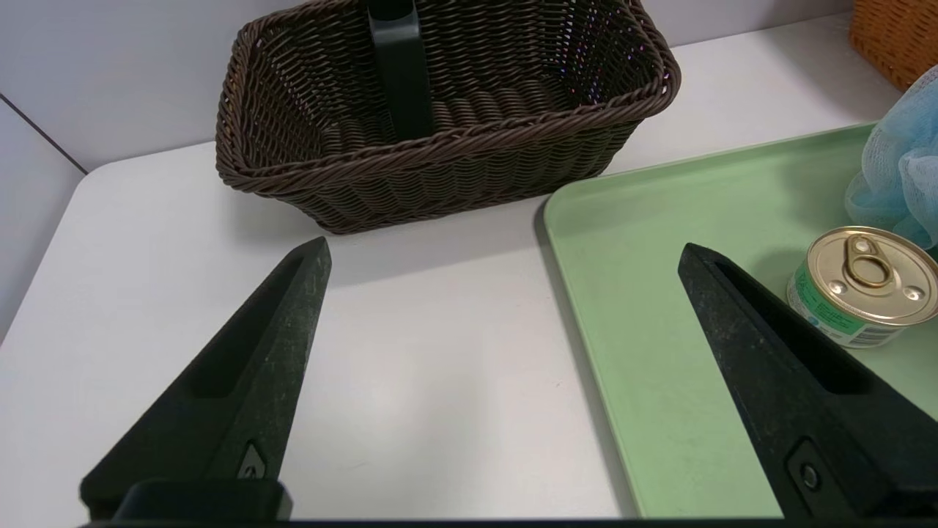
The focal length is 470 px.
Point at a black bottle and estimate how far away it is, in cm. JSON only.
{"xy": [399, 73], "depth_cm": 34.7}
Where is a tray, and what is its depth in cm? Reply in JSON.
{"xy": [695, 220], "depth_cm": 34.3}
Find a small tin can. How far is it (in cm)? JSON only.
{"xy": [865, 284], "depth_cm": 26.0}
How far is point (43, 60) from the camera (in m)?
0.393
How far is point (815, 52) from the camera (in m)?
0.440
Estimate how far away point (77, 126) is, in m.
0.442
